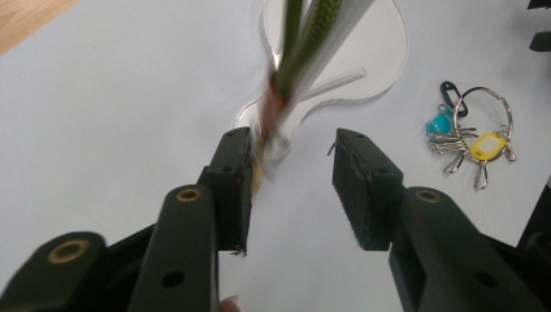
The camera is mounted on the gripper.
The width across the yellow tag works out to 2.5 cm.
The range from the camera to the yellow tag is 32.0 cm.
